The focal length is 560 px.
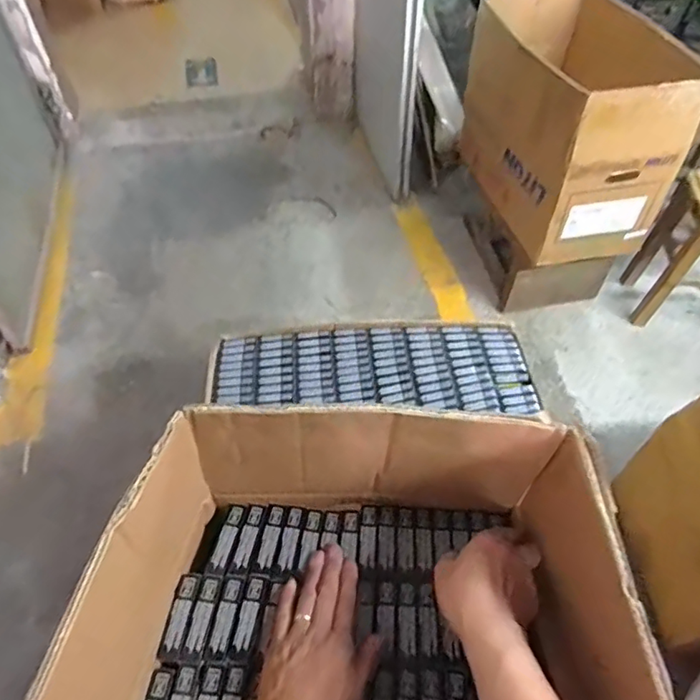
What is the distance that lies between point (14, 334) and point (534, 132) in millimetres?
1526

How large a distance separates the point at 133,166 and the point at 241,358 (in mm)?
1583

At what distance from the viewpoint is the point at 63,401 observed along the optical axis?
1.600 meters

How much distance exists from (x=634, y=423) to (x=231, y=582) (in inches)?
55.89

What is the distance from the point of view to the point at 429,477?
536 millimetres

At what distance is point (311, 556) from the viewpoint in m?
0.541

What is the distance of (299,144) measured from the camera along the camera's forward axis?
2.490 metres

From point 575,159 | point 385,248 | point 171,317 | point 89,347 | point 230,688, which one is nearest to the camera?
point 230,688

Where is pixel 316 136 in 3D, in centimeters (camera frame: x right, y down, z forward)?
(-15.1, -97.3, 254.3)

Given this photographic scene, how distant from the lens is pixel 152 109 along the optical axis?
2551mm

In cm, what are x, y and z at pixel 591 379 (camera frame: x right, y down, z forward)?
(76.5, 9.3, 173.2)

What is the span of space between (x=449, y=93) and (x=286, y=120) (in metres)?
0.895

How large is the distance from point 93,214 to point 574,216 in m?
1.673

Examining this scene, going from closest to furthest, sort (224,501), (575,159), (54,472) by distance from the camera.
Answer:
(224,501) → (575,159) → (54,472)

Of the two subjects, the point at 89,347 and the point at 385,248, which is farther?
the point at 385,248

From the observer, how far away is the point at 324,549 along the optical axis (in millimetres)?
544

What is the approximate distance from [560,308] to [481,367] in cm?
101.7

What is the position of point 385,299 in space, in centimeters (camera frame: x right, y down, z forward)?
(12.2, -16.8, 186.0)

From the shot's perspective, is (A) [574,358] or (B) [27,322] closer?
(B) [27,322]

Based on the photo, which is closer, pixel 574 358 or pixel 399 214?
pixel 574 358

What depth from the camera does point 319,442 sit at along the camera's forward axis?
48.5cm

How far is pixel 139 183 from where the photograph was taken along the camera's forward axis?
2153mm

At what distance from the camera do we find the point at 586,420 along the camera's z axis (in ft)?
5.287
